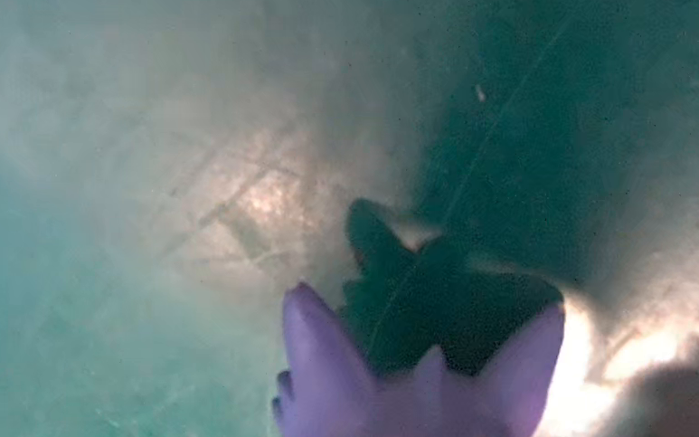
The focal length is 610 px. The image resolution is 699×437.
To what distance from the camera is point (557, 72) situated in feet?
0.279

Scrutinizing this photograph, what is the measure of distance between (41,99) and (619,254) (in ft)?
0.328

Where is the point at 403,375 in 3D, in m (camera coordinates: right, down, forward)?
(0.009, 0.022, 0.097)

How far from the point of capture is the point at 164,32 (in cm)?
9.9

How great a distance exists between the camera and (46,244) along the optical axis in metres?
0.123

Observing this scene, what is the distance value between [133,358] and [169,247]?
26mm

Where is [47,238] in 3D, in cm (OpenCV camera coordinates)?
(-5.5, 0.3, 12.3)

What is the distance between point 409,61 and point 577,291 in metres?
0.045

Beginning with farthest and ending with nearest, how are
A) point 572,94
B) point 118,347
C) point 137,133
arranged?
point 118,347, point 137,133, point 572,94

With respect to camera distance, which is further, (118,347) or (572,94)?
(118,347)

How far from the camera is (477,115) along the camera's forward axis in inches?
3.59

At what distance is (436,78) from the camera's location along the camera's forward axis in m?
0.090

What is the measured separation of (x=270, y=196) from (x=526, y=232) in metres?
0.043

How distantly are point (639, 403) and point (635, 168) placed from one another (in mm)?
42

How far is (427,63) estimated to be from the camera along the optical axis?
9.0 centimetres

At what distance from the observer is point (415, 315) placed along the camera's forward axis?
109 millimetres

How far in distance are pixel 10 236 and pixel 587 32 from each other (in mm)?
109

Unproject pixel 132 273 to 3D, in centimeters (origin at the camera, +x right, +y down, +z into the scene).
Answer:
(-3.9, 0.9, 12.1)

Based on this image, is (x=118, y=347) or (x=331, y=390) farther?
(x=118, y=347)

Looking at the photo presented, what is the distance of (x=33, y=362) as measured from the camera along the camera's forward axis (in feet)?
0.450

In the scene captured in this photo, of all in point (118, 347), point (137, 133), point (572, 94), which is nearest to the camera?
point (572, 94)

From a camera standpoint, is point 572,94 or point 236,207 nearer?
point 572,94

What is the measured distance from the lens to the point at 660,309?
0.097m
